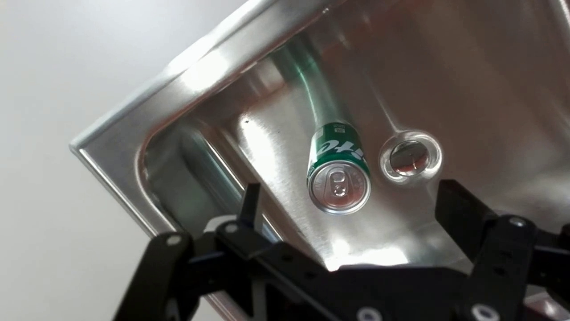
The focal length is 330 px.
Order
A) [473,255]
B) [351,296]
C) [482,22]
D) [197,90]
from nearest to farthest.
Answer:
[351,296] → [473,255] → [197,90] → [482,22]

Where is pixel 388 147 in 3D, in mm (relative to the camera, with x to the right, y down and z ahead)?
(114, -16, 367)

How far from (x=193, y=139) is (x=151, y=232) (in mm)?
103

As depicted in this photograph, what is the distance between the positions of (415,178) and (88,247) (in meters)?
0.369

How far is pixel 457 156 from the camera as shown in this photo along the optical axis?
0.360m

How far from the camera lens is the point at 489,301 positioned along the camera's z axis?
0.073 metres

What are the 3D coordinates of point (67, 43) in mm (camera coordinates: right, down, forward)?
(-184, -99, 274)

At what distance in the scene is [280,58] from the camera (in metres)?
0.334

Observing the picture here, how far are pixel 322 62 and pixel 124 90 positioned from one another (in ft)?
0.615

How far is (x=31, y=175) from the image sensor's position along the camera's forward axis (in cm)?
32.8

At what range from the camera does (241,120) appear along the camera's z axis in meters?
0.362

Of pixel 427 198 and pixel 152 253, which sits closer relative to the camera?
pixel 152 253

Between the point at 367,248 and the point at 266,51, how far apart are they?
0.943 feet

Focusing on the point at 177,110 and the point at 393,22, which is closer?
the point at 177,110

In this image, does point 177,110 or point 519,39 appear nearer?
point 177,110

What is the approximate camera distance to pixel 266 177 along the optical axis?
1.263 ft

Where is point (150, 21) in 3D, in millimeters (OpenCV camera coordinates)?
(-107, -110, 256)

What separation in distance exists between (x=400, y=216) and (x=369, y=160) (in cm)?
8.1

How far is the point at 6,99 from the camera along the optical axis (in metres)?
0.304

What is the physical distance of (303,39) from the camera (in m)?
0.324

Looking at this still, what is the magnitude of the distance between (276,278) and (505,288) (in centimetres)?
5.6

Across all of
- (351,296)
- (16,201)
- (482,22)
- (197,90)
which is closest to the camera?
(351,296)

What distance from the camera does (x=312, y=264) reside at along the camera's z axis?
9.0 centimetres
